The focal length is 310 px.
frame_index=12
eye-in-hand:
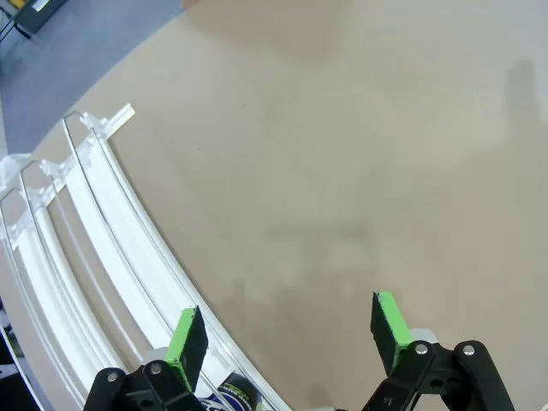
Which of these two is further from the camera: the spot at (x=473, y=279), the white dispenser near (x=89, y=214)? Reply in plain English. My answer is the white dispenser near (x=89, y=214).
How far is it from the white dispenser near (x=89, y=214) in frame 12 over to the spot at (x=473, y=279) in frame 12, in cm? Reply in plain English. My estimate is 36.1 centimetres.
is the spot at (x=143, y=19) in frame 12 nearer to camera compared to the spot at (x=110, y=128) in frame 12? No.
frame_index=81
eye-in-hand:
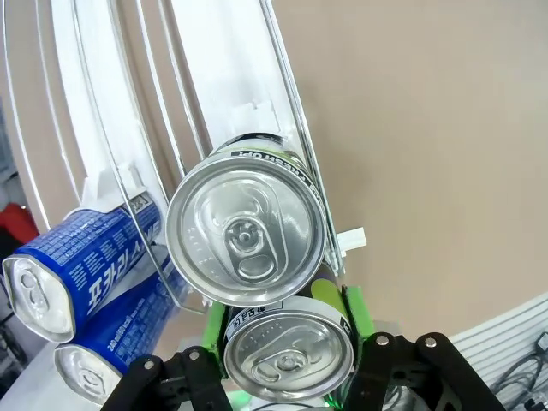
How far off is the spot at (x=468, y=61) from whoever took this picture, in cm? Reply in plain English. The camera is 20.8 centimetres from the spot at (x=468, y=61).
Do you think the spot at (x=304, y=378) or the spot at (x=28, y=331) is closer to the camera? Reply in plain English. The spot at (x=304, y=378) is in front.
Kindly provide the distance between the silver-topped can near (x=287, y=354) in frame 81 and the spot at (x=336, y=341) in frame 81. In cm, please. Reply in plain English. 2.1 centimetres
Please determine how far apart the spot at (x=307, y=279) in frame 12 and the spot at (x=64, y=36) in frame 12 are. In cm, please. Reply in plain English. Just about 219.2 centimetres.
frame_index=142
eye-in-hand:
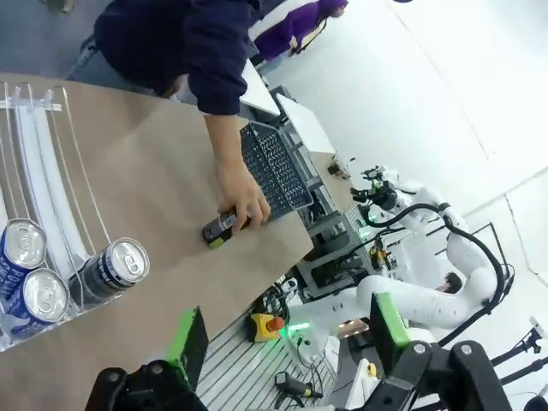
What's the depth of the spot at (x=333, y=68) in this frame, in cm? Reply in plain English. I'd say 434.2 centimetres.
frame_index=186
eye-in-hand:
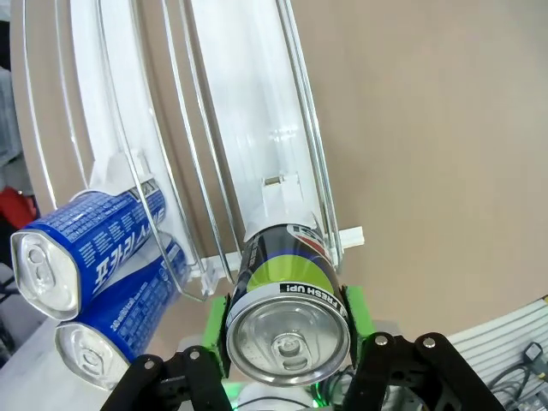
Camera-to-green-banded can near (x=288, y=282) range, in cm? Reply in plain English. 11.8 centimetres, roughly.
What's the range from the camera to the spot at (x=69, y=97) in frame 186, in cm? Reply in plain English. The depth is 22.1 centimetres.
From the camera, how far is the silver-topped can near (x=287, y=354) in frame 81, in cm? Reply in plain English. Its depth is about 11.6 centimetres.
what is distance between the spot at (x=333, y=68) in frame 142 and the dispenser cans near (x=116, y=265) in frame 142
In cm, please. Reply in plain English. I get 480.9 centimetres.
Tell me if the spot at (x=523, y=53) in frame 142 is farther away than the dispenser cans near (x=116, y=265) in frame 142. Yes.
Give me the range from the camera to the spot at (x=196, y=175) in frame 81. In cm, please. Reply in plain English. 9.3 centimetres or so.
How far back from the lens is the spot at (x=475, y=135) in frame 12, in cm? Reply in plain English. Around 23.5 centimetres.
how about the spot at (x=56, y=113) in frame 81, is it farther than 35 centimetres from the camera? No.
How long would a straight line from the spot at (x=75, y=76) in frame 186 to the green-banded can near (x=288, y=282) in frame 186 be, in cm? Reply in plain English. 26.2 centimetres
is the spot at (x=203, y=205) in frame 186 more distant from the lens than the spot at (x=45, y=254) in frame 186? Yes.
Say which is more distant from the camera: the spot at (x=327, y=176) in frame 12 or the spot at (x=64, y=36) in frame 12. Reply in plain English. The spot at (x=64, y=36) in frame 12 is further.
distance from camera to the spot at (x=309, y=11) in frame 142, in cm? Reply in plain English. Close to 228.7 centimetres.
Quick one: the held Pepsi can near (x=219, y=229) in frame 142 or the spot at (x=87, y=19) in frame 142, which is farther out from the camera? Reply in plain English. Farther: the spot at (x=87, y=19) in frame 142
